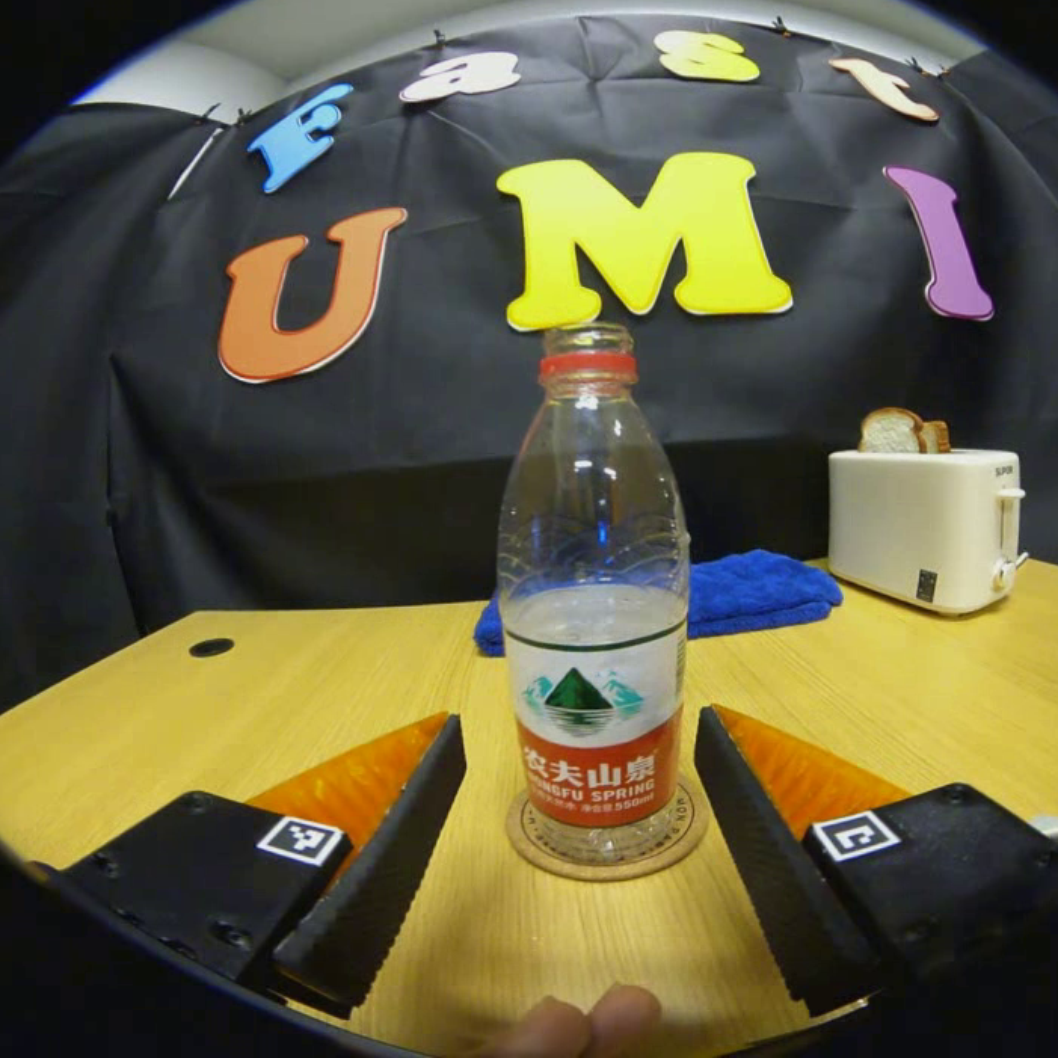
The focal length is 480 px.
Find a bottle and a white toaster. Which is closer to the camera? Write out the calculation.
Bottle: pixel (595, 562), depth ≈ 12.6 cm
White toaster: pixel (924, 542), depth ≈ 32.8 cm
Depths: 12.6 < 32.8
Closer to the camera: bottle
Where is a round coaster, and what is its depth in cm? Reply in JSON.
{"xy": [688, 814], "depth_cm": 17.0}
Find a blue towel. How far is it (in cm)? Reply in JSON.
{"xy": [755, 587], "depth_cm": 39.9}
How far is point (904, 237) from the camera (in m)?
0.436
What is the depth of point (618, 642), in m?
0.126
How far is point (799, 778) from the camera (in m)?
0.096
